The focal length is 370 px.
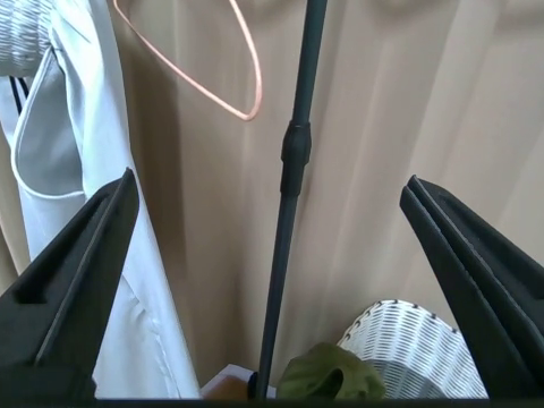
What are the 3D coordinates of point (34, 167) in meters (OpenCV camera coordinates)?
(-0.194, -0.030, 0.283)

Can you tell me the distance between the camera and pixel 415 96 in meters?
0.63

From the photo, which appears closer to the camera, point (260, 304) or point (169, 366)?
point (169, 366)

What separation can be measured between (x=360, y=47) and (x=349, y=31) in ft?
0.10

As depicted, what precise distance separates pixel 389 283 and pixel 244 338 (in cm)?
41.5

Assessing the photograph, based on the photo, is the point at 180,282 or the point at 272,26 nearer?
the point at 272,26

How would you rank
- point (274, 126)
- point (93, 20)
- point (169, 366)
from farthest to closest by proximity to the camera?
point (274, 126) → point (169, 366) → point (93, 20)

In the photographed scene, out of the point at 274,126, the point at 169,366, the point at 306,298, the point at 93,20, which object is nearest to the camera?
the point at 93,20

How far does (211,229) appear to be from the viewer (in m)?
0.76

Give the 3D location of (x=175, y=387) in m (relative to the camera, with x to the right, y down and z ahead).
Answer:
(-0.124, 0.234, 0.457)

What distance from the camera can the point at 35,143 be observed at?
0.919 ft

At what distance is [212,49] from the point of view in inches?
22.37

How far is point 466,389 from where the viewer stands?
0.71 m

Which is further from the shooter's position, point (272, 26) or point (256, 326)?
point (256, 326)

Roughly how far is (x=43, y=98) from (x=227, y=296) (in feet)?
2.31

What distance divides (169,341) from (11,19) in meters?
0.35

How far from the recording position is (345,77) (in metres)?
0.60

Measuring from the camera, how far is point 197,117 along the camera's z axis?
2.040 ft

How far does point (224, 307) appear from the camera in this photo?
3.038 ft

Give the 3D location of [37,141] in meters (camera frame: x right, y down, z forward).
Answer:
(-0.189, -0.051, 0.281)

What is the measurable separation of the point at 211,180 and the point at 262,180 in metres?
0.10

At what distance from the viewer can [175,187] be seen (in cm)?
69.9

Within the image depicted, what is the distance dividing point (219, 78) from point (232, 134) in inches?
3.95
